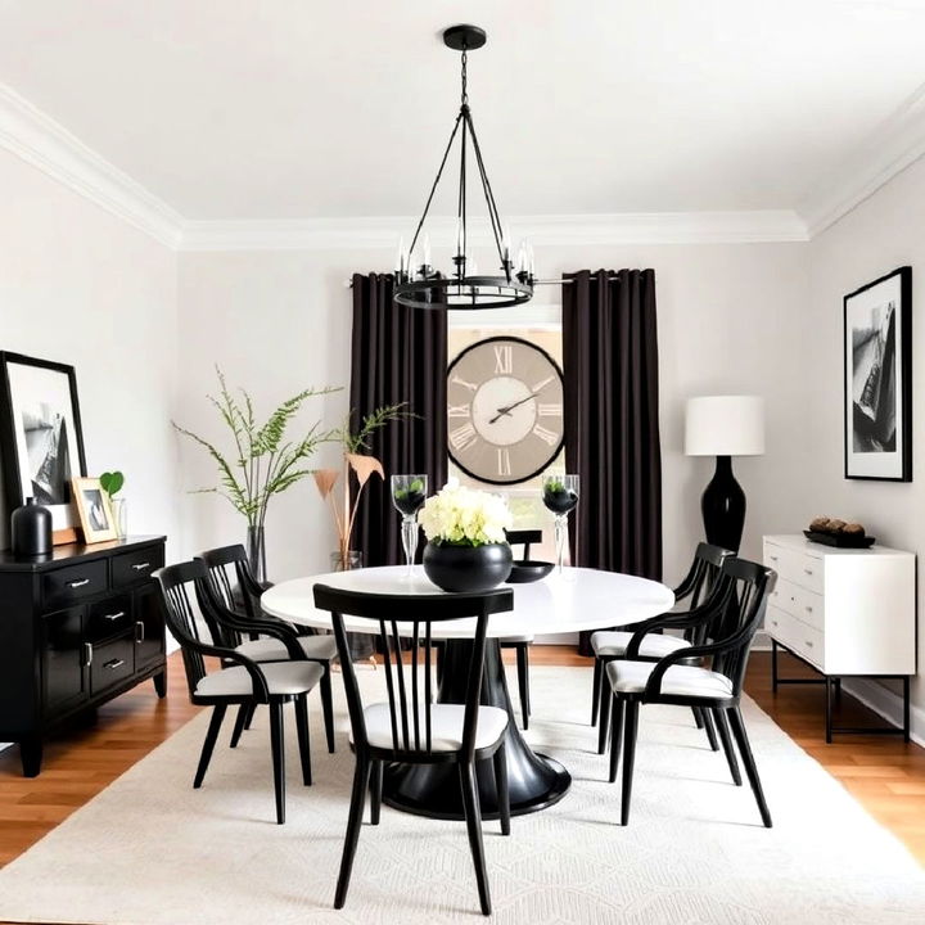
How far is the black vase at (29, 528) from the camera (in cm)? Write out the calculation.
Endpoints: (31, 497), (31, 559)
Physical size ≈ 24.8 cm
Apparent size = 559 − 497 = 62 px
Focal length ≈ 890 px
Depth = focal length × physical size ÷ apparent size = 890 × 24.8 ÷ 62 = 356.0 cm
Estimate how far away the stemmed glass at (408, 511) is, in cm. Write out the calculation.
Endpoints: (409, 474), (409, 567)
Physical size ≈ 34.2 cm
Apparent size = 567 − 474 = 93 px
Depth = focal length × physical size ÷ apparent size = 890 × 34.2 ÷ 93 = 327.3 cm
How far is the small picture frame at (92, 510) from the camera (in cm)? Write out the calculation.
Endpoints: (86, 477), (103, 543)
Physical size ≈ 32.4 cm
Apparent size = √((103 − 86)² + (543 − 477)²) = 68 px
Depth = focal length × physical size ÷ apparent size = 890 × 32.4 ÷ 68 = 424.1 cm
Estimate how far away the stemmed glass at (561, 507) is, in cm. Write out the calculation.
Endpoints: (560, 475), (560, 570)
Physical size ≈ 35.9 cm
Apparent size = 570 − 475 = 95 px
Depth = focal length × physical size ÷ apparent size = 890 × 35.9 ÷ 95 = 336.3 cm
